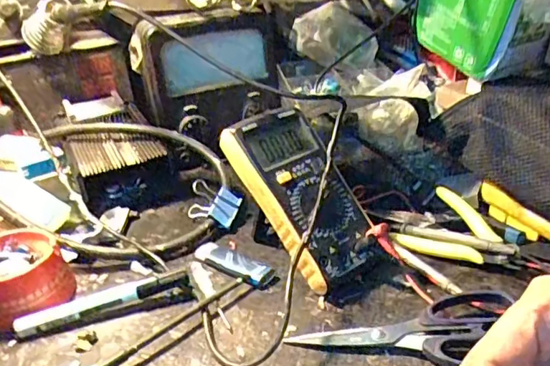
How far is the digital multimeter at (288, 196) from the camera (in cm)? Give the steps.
Edges: (244, 119), (348, 279)
True size ≈ 17.1 cm
Apparent size = √((348 − 244)² + (279 − 119)²) = 191 px
Focal length ≈ 530 px
Distance = focal length × true size / apparent size = 530 × 17.1 / 191 = 47.5 cm
